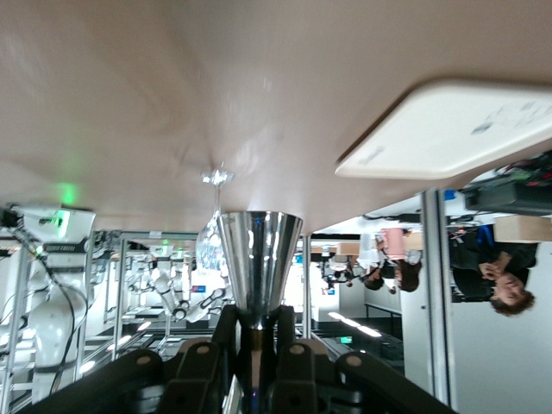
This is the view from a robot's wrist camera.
Q1. i need the depth for point [426, 47]
Round it.
A1. 11in

Q2. What's the depth to point [65, 338]? Round it.
A2. 40in

Q3. Does point [222, 383] fall at a range of less than 2in from the camera?
A3. no

Q4. Would you say point [148, 45] is behind point [163, 199], depth-wise, from the camera's view?
A4. no

